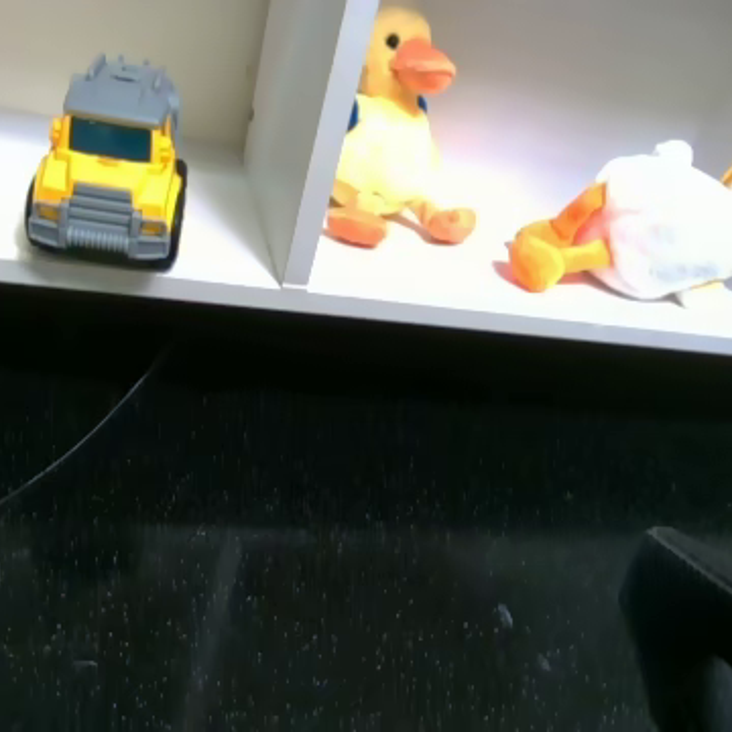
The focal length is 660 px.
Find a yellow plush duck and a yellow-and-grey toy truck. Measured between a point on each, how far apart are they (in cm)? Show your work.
Yellow plush duck: at (391, 125), depth ≈ 35.6 cm
Yellow-and-grey toy truck: at (108, 167), depth ≈ 26.0 cm
Offset in the image plane ≈ 13.9 cm
Depth offset = 35.6 - 26.0 = 9.6 cm
Straight-line distance = √(offset in the image plane² + depth offset²) = √(13.9² + 9.6²) = 16.9 cm
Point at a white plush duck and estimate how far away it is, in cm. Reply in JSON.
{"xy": [667, 220], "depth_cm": 34.0}
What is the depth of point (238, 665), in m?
0.24
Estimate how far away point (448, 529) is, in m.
0.32
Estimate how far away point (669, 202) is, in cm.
34.0
